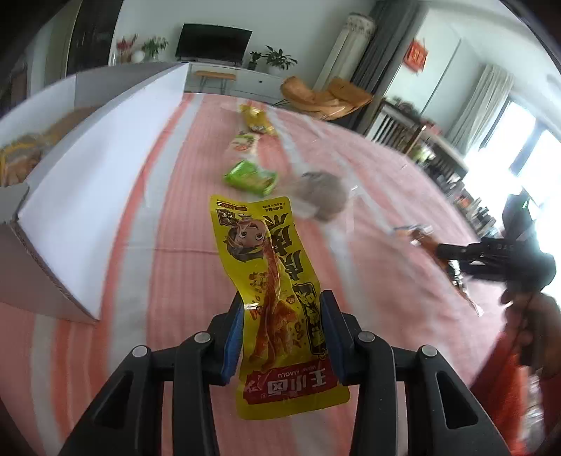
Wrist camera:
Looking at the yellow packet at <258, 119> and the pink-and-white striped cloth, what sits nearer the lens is the pink-and-white striped cloth.
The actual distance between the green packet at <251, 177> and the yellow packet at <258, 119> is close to 7.6 inches.
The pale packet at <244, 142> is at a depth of 11.2 inches.
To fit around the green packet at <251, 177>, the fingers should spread 2.2 inches.
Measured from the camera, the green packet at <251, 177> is 9.4 inches away.
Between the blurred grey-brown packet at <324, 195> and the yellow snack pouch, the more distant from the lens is the blurred grey-brown packet.
